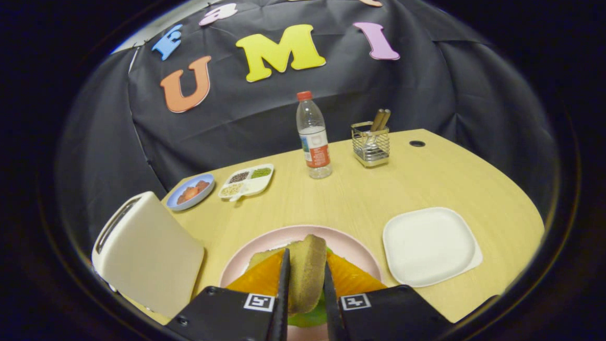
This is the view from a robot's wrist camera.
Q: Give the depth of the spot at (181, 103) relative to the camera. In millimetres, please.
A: 606 millimetres, roughly.
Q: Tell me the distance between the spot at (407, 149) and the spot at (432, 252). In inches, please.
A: 16.8 inches or so.
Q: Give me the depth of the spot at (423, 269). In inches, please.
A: Close to 5.2 inches.
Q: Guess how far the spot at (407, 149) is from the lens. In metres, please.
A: About 0.477 metres.
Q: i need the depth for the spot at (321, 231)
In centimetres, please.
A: Close to 22.3 centimetres.
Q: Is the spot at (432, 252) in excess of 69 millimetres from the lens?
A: yep
